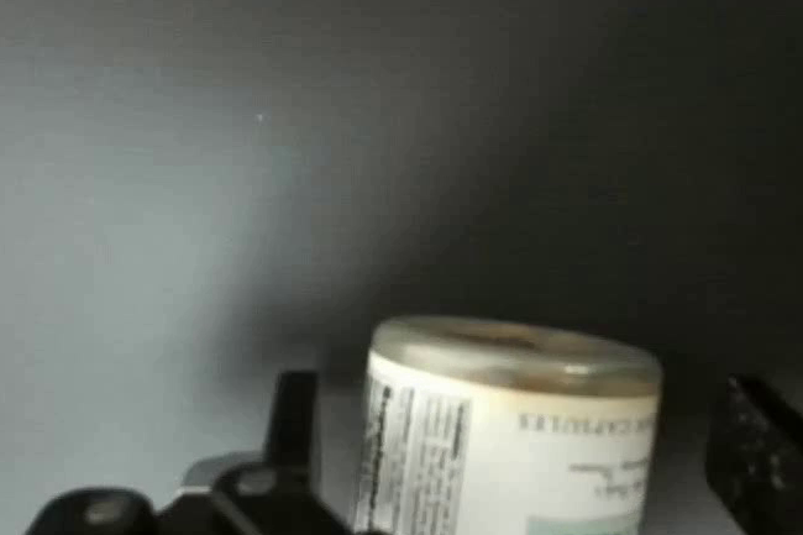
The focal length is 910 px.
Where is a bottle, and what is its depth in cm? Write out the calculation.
Pixel: (513, 486)
Edge pixels: (363, 449), (647, 490)
Size in pixels = sqrt((647 - 363)^2 + (490 - 449)^2) = 287 px
True size ≈ 4.6 cm
Depth = focal length * true size / size in pixels = 910 * 4.6 / 287 = 14.6 cm
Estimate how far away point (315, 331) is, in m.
0.19
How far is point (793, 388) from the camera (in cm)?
17.8
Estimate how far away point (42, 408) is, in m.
0.20
